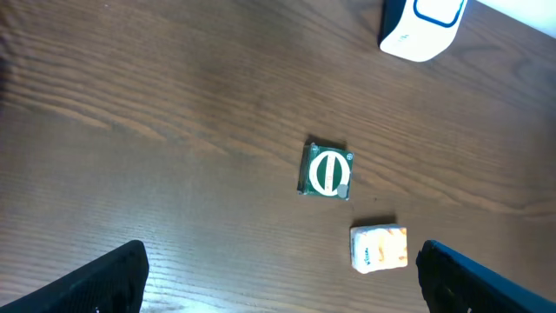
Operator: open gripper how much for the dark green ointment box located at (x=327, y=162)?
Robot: 6.6 cm
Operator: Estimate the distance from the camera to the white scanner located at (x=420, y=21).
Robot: 36.1 cm
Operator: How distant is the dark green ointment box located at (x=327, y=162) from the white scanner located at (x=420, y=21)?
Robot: 21.9 cm
